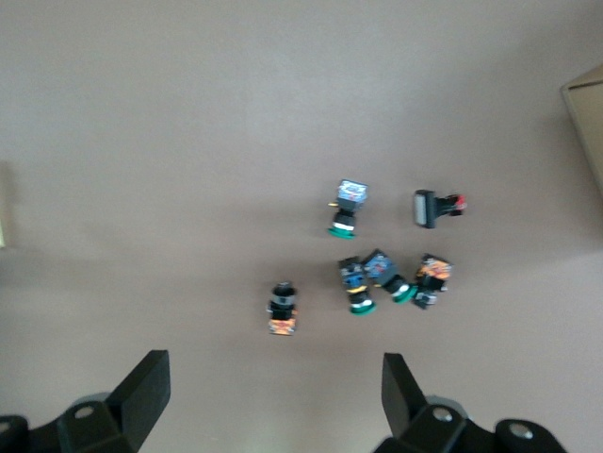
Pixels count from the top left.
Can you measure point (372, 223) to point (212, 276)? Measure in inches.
9.9 inches

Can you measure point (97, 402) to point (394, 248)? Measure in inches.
18.1 inches

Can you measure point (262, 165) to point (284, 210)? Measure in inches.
2.8 inches

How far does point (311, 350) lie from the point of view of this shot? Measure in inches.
22.5 inches

